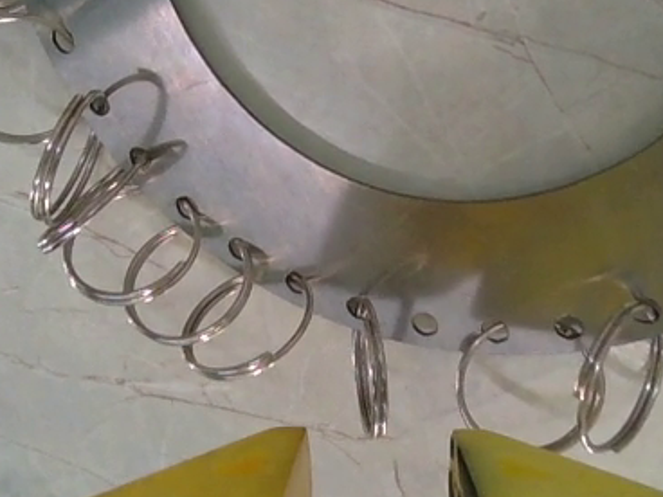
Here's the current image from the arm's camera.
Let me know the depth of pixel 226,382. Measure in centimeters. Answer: 14
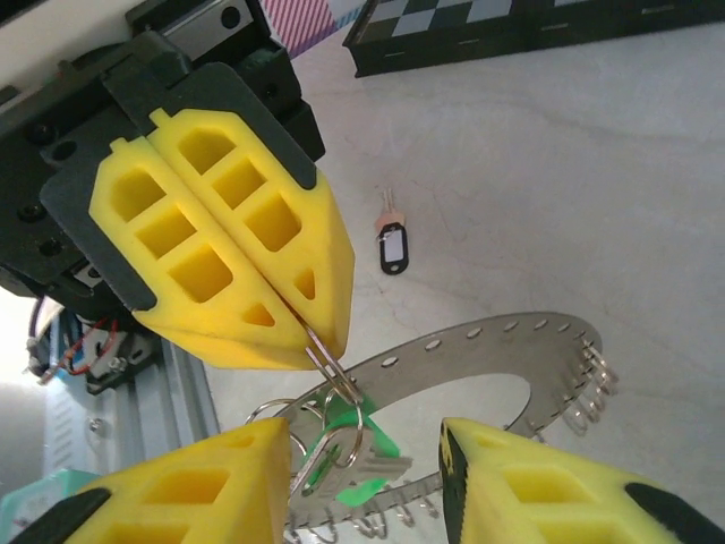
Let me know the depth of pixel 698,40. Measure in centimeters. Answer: 36
